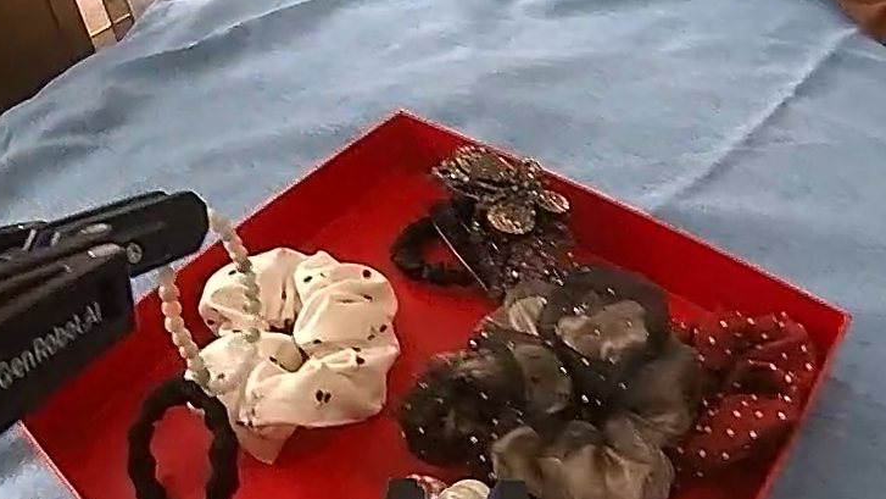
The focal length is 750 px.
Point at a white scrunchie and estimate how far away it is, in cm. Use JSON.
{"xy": [318, 369], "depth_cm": 26.0}
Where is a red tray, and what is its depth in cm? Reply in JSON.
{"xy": [324, 484], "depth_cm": 26.5}
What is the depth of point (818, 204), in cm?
35.1
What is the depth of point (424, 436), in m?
0.229
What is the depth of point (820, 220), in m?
0.344
